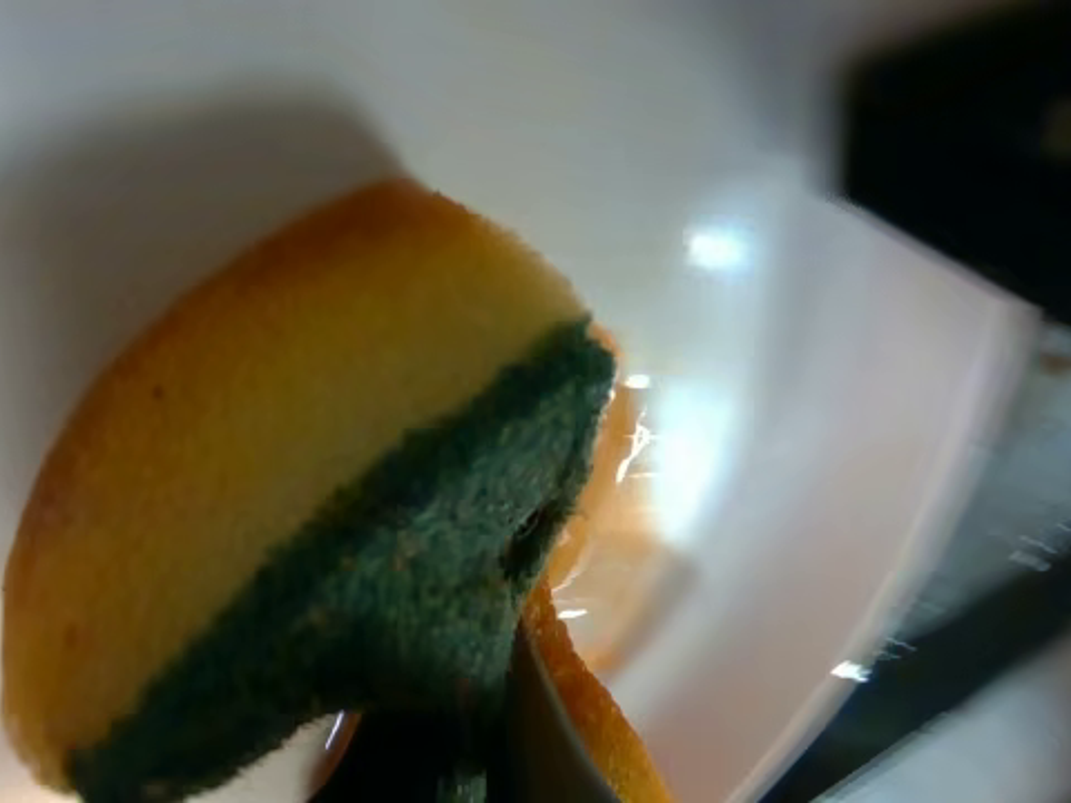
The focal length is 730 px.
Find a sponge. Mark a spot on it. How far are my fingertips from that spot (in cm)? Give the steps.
Where the fingertips would meet: pixel (463, 659), depth: about 9.5 cm
Sponge: pixel (313, 478), depth: about 6.7 cm
Forward = object depth - fingertip depth = 6.7 - 9.5 = -2.8 cm
Right of the fingertips: about -1.4 cm
Down from the fingertips: about -2.7 cm
Distance = sqrt(forward^2 + right^2 + down^2) = sqrt((-2.8)^2 + (-1.4)^2 + (-2.7)^2) = 4.1 cm
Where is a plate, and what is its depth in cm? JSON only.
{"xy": [30, 155], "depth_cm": 6.1}
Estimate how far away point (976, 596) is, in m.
0.171
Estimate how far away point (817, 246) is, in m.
0.100
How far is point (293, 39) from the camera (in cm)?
6.5
